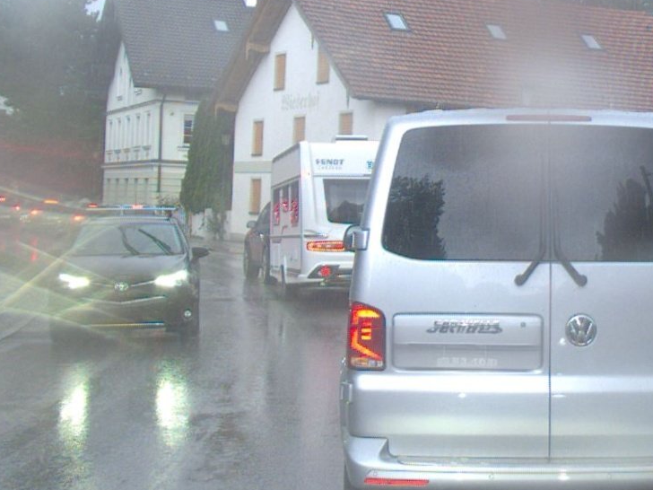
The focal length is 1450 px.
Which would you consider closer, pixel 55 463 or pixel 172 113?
pixel 55 463

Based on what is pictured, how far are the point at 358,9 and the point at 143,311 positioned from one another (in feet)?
111

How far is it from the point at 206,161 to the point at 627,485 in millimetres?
56720

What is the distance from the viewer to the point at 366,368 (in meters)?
6.21

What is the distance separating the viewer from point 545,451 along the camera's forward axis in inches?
242

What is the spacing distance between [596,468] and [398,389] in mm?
910

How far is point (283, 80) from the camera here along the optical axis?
53768mm

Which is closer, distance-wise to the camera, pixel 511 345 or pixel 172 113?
pixel 511 345

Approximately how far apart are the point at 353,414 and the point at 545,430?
823 mm

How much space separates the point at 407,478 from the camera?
6154 mm

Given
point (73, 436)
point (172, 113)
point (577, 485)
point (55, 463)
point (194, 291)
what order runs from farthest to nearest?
point (172, 113) > point (194, 291) > point (73, 436) > point (55, 463) > point (577, 485)

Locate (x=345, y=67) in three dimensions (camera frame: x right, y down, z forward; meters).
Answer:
(0.64, -5.48, 47.26)

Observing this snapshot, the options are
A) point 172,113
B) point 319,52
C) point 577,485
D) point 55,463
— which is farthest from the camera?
point 172,113

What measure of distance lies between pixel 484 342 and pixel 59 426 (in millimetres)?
5334

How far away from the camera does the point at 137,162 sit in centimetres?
7577

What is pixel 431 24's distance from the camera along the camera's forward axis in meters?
51.2

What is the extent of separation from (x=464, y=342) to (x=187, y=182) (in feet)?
190

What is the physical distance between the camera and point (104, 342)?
18413 millimetres

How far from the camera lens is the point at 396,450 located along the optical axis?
6.17m

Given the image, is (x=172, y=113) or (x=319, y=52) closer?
(x=319, y=52)

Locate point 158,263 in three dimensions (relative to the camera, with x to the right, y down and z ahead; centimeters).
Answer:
(-204, 21, 1834)

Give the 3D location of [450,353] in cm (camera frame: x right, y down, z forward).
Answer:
(53, 45, 624)

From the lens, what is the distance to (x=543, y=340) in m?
6.17
